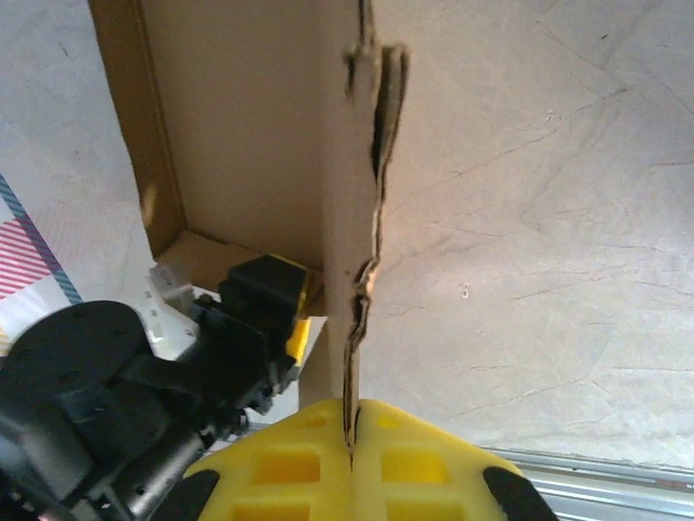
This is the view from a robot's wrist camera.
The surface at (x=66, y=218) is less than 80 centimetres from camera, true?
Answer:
yes
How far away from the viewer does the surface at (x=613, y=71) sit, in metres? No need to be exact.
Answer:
0.22 metres
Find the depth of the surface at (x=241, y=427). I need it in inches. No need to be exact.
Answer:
11 inches
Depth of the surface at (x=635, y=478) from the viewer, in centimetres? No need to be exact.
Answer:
33 centimetres
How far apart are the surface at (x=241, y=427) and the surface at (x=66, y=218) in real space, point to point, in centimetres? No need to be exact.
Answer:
38 centimetres
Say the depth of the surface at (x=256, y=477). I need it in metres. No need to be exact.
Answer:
0.07 metres
